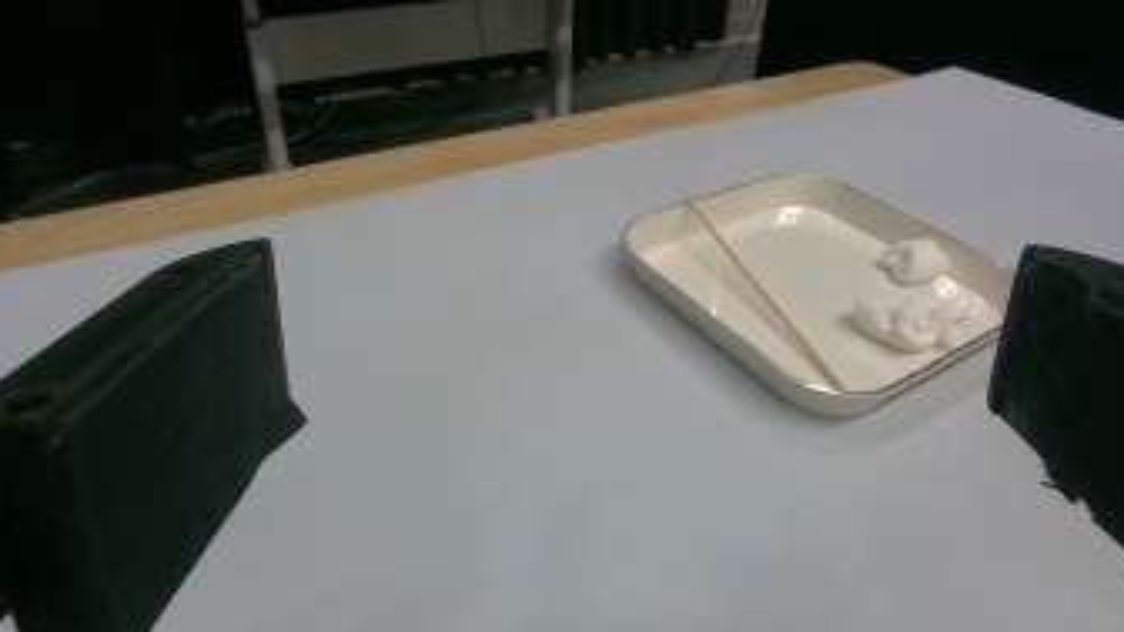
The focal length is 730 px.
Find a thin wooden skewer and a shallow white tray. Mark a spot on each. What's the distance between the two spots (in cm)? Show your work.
Thin wooden skewer: at (764, 292), depth ≈ 34.8 cm
Shallow white tray: at (807, 232), depth ≈ 39.8 cm
Offset across the image ≈ 4.8 cm
Depth offset = 39.8 - 34.8 = 5.0 cm
Total distance = √(offset across the image² + depth offset²) = √(4.8² + 5.0²) = 6.9 cm
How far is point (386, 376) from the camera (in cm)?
29.4
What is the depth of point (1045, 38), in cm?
93.6
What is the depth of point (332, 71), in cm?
172.7
